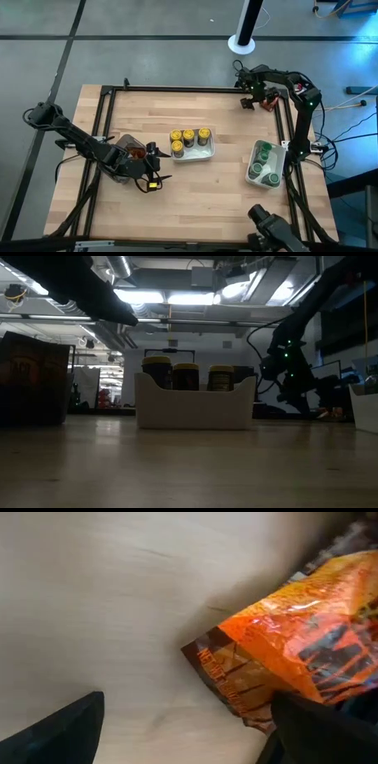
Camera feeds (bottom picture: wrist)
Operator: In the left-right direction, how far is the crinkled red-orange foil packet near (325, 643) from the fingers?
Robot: 5.1 centimeters to the right, approximately.
